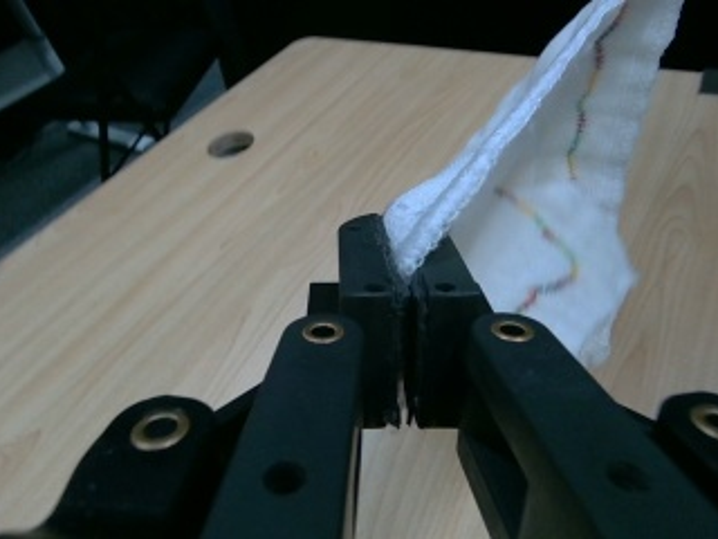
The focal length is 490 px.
please estimate depth for the point at (221, 147)
50.4 cm
Which one is deeper in the image, the point at (234, 248) or the point near (463, 189)?
the point at (234, 248)
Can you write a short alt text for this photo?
A black robot gripper holds up a white cloth with wavy multicoloured stitching above a wooden table.
How far is the point at (447, 398) from where the picture was taken?
8.7 cm
The point near (463, 189) from the point at (306, 142), distance?
40.0 cm
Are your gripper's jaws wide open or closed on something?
Closed on something
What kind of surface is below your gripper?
A light wood-grain tabletop
